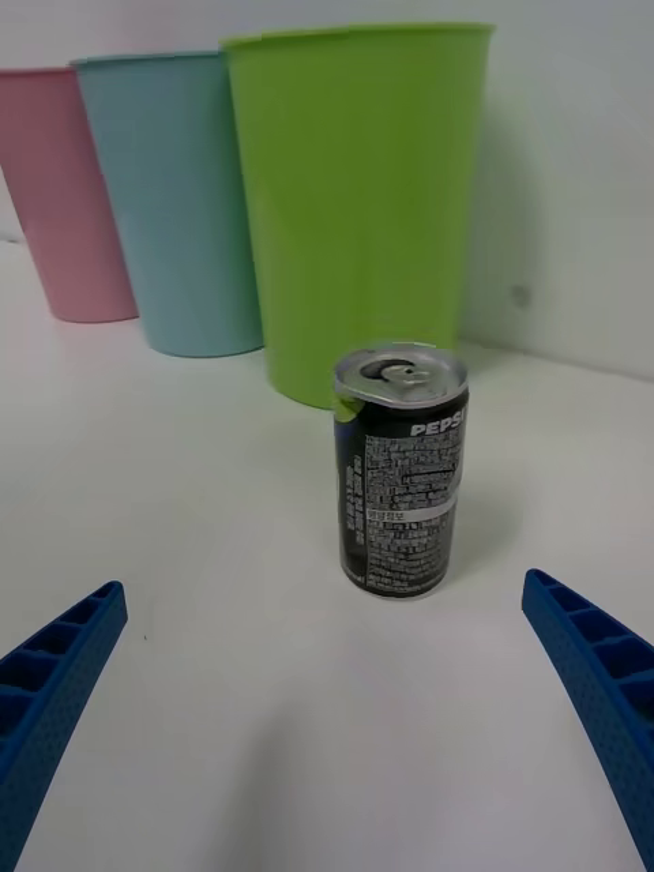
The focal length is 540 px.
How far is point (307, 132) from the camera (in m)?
0.291
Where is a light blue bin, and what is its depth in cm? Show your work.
Position in the image: (166, 146)
Edge pixels: (149, 56), (192, 356)
Apparent size = √((192 − 149)² + (356 − 56)²) = 303 px
Physical size ≈ 21.8 cm
Distance = focal length × physical size / apparent size = 540 × 21.8 / 303 = 38.9 cm
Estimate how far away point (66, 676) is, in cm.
10.4
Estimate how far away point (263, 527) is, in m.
0.286
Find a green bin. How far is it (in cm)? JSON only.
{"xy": [357, 177], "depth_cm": 29.9}
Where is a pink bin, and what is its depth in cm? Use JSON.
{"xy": [48, 161], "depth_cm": 47.2}
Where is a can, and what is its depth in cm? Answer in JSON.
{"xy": [401, 428], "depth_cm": 19.2}
